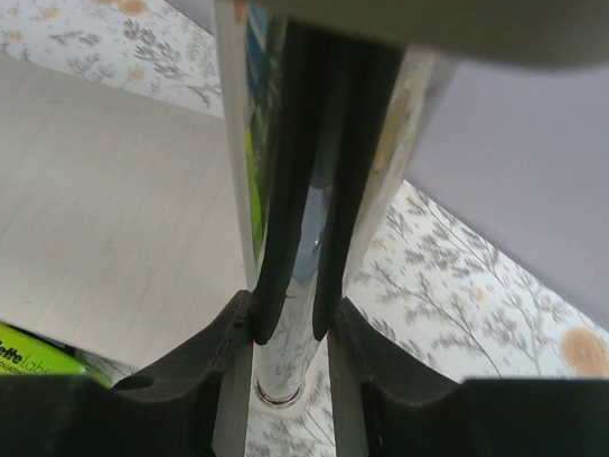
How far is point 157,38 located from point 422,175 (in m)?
0.32

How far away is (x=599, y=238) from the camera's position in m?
0.32

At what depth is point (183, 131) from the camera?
1.158ft

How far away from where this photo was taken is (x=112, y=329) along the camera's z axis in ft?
0.91

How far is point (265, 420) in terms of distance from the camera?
1.037 ft

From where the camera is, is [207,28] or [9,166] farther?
[207,28]

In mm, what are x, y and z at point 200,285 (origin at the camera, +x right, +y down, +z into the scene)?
(-70, 38, 293)

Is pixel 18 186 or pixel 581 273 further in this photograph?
pixel 581 273

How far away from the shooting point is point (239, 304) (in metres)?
0.13

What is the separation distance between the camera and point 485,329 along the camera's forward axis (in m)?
0.36

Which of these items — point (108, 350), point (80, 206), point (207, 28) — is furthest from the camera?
point (207, 28)

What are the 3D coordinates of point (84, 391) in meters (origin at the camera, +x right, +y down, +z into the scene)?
(-0.017, 0.013, 0.034)

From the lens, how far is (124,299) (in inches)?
11.25

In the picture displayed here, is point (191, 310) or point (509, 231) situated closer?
point (191, 310)

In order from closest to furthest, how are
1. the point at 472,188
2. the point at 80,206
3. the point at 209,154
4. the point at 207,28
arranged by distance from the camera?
the point at 80,206
the point at 209,154
the point at 472,188
the point at 207,28

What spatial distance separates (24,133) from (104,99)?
0.07 meters

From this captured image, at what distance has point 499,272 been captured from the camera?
1.264 feet

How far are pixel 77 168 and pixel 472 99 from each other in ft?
0.98

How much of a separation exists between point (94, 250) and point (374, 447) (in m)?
0.29

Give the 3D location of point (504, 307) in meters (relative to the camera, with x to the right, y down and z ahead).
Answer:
(0.169, 0.067, 0.371)

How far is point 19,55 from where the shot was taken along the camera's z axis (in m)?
0.46

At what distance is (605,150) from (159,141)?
311mm
